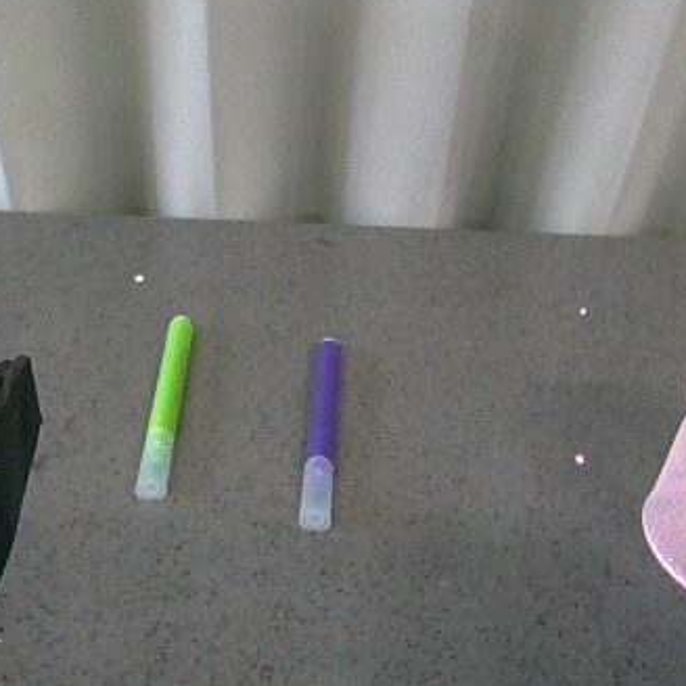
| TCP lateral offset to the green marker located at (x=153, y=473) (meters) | 0.081 to the left |
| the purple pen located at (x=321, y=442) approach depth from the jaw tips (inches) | 10.2 |
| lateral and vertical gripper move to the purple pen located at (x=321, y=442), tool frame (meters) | 0.009 to the right and 0.266 down |
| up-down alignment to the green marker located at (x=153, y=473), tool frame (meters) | 0.268 down |
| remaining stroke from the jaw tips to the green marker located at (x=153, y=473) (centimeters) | 23.8 |
